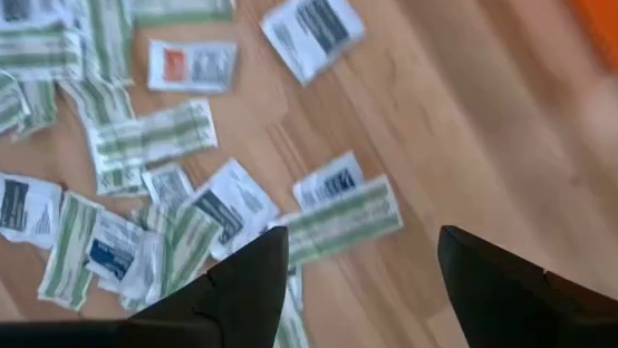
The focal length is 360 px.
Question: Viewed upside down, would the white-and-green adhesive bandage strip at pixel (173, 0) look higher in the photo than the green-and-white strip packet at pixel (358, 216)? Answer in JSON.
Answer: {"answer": "no"}

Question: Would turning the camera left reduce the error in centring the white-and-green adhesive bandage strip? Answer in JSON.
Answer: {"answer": "yes"}

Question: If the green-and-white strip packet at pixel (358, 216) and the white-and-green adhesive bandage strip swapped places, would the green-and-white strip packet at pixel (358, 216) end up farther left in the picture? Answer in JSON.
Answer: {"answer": "yes"}

